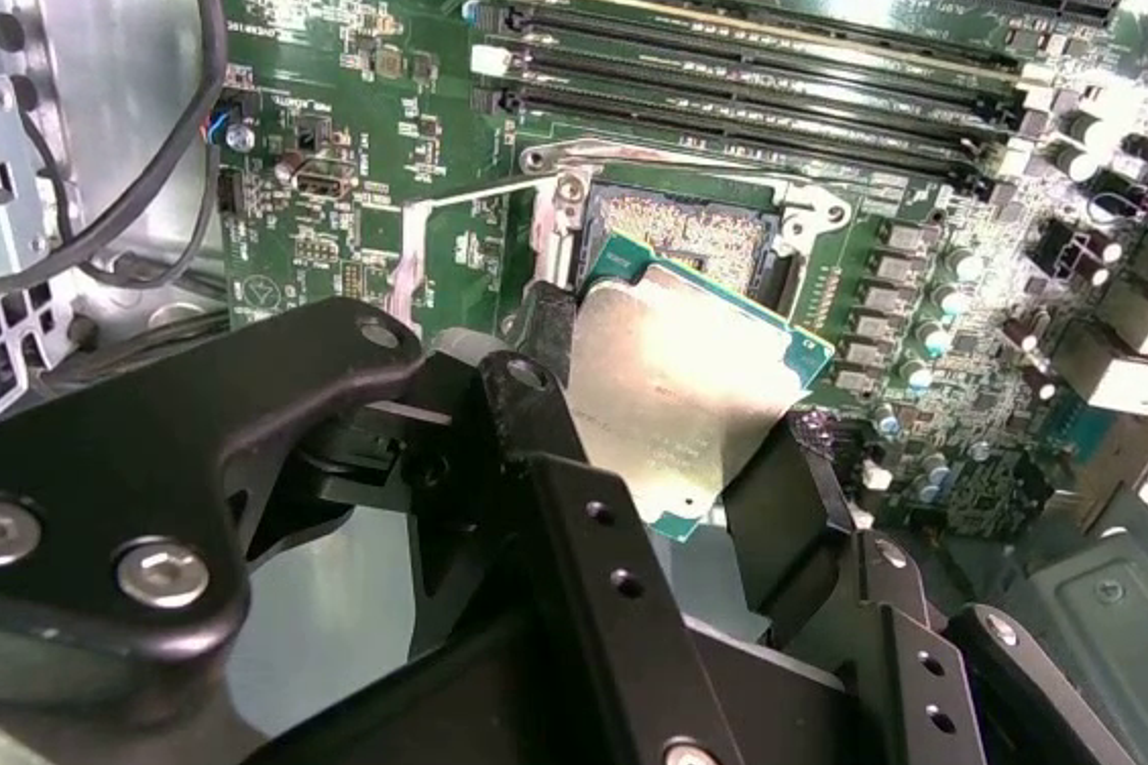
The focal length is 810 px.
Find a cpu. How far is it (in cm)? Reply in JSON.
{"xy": [674, 379], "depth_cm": 13.9}
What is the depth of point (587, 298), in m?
0.14
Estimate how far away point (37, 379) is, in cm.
27.2
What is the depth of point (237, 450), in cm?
7.9
